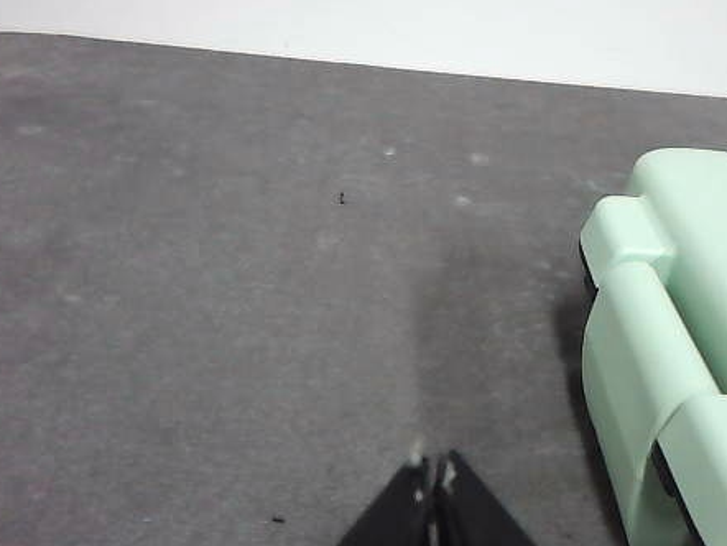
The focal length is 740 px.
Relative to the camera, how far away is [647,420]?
8.72 inches

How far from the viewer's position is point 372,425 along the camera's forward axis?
294mm

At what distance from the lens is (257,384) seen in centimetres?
31.3

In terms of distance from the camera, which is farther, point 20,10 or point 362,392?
point 20,10

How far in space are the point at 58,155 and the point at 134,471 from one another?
28.2 cm

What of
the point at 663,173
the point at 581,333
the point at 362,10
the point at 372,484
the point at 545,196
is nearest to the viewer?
the point at 372,484

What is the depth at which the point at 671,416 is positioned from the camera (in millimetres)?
206

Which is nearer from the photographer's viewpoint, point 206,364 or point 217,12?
point 206,364

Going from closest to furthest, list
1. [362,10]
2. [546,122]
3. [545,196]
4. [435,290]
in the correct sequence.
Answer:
[435,290] → [545,196] → [546,122] → [362,10]

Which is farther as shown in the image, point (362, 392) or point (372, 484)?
point (362, 392)

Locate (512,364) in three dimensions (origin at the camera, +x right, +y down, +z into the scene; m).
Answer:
(0.067, 0.041, 0.330)

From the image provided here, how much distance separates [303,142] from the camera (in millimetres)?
535

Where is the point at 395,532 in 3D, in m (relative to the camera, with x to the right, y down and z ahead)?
(0.004, 0.032, 0.092)

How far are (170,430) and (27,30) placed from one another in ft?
1.77

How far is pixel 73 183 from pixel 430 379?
0.26 m

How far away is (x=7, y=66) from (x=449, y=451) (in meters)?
0.52

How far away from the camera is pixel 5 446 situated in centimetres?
27.8

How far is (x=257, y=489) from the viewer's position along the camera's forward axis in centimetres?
26.5

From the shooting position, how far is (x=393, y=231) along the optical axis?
43.2cm

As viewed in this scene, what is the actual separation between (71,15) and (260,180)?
328 mm

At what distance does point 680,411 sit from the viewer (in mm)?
204

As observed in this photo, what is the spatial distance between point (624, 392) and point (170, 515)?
0.16 m

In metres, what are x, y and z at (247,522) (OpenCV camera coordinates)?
(-0.039, 0.083, 0.252)
